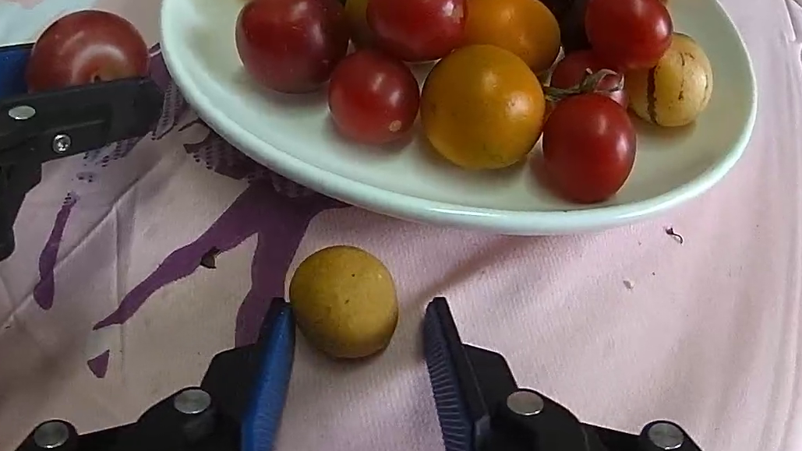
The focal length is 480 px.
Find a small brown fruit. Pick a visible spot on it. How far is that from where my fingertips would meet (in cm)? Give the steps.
Where the fingertips would meet: pixel (365, 323), depth: about 12.9 cm
Small brown fruit: pixel (344, 301), depth: about 11.3 cm
Ahead = object depth - fingertip depth = 11.3 - 12.9 = -1.6 cm
Right of the fingertips: about -0.5 cm
Down from the fingertips: about -1.0 cm
Total distance = sqrt(ahead^2 + right^2 + down^2) = sqrt((-1.6)^2 + (-0.5)^2 + (-1.0)^2) = 2.0 cm
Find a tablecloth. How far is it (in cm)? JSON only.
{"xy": [631, 362], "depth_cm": 11.7}
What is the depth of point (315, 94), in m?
0.172
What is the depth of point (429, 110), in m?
0.141
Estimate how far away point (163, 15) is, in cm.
16.1
